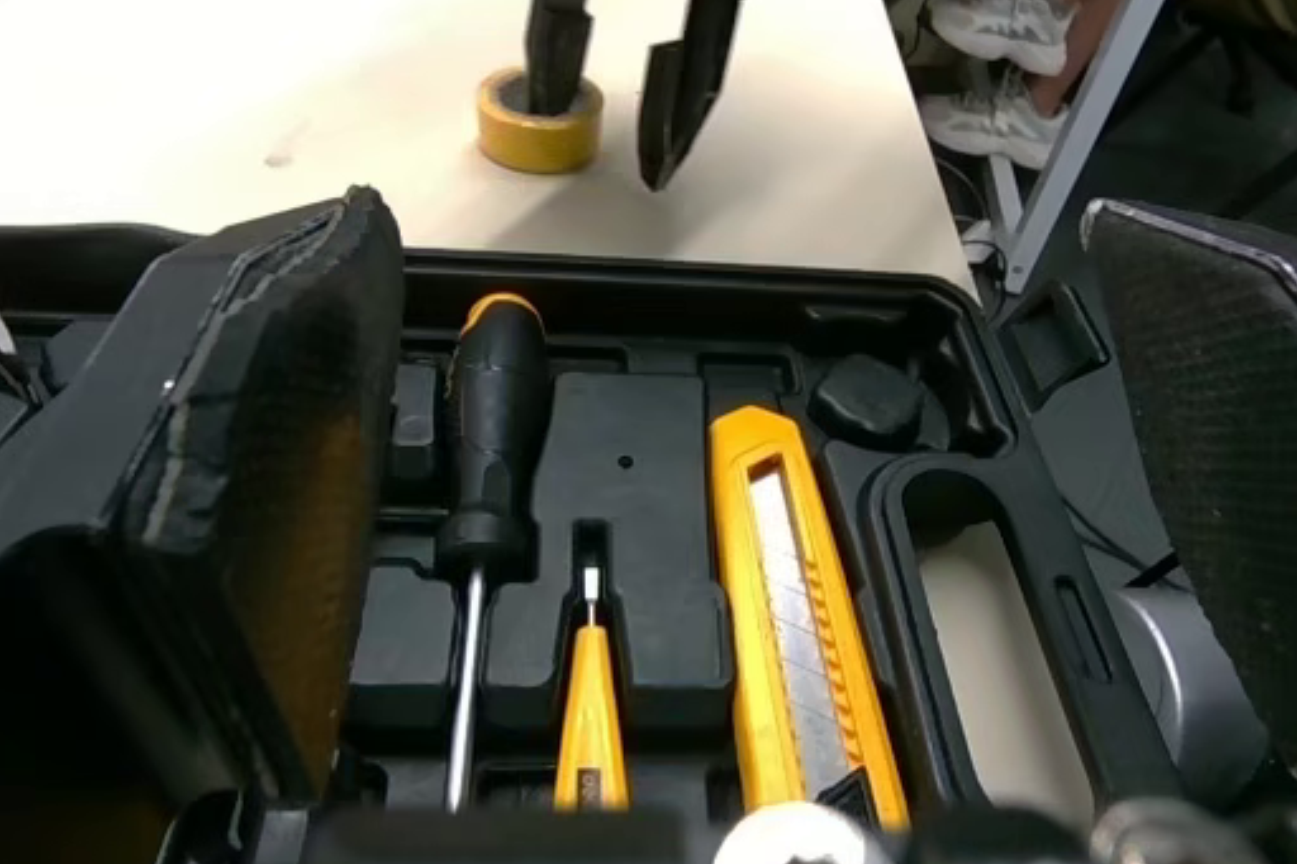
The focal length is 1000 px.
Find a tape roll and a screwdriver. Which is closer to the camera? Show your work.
Tape roll: pixel (523, 143), depth: about 35.1 cm
Screwdriver: pixel (500, 388), depth: about 24.4 cm
Comparison: 24.4 < 35.1
Closer: screwdriver
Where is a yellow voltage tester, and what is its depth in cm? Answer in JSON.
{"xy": [811, 725], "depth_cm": 19.9}
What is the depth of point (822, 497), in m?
0.245
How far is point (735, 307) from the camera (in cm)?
28.0
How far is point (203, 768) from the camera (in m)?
0.065
